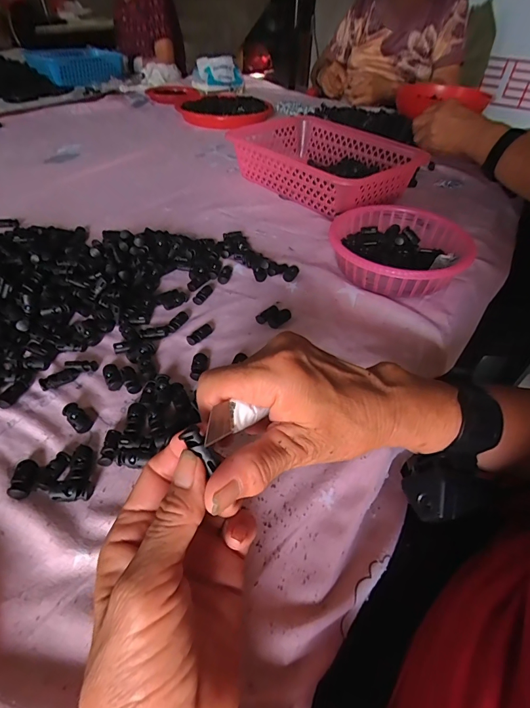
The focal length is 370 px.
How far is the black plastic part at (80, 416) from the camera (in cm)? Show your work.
Edges: (67, 404), (89, 431)
Actual size ≈ 2.9 cm
Size in the image = √((89 - 67)² + (431 - 404)²) = 35 px
Depth = focal length × actual size / size in the image = 370 × 2.9 / 35 = 30.7 cm
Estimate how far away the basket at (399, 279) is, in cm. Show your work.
Edges: (332, 247), (476, 247)
Actual size ≈ 18.4 cm
Size in the image = 476 - 332 = 144 px
Depth = focal length × actual size / size in the image = 370 × 18.4 / 144 = 47.3 cm
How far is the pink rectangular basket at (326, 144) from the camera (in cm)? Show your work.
Edges: (227, 133), (405, 190)
Actual size ≈ 32.3 cm
Size in the image = √((405 - 227)² + (190 - 133)²) = 187 px
Depth = focal length × actual size / size in the image = 370 × 32.3 / 187 = 63.9 cm
